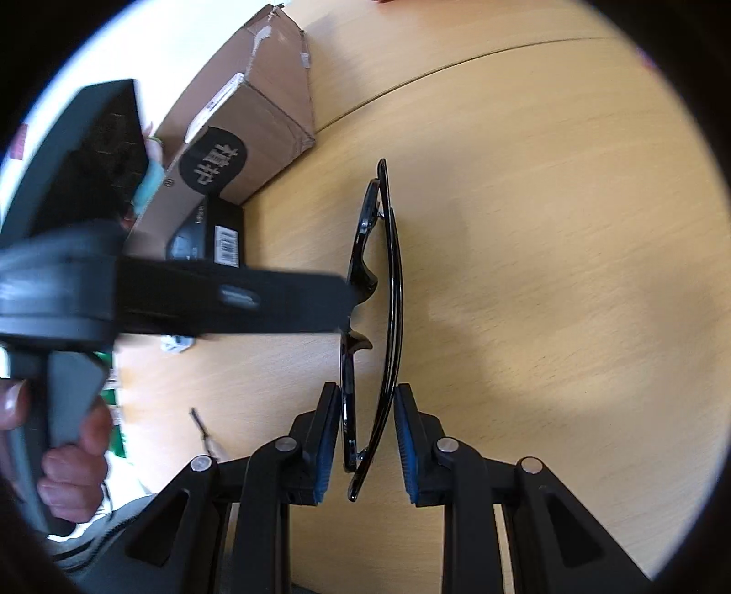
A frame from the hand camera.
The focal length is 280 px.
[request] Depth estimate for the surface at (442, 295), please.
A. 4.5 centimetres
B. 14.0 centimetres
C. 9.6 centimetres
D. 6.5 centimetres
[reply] B
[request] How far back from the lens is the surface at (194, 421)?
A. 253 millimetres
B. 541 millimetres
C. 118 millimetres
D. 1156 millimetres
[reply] A
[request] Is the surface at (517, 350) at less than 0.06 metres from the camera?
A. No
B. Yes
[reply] A
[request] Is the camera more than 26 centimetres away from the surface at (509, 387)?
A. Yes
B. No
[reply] B
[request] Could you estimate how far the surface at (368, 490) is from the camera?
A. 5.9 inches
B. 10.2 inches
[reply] A
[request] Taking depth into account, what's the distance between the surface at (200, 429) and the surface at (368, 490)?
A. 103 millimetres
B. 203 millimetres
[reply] B
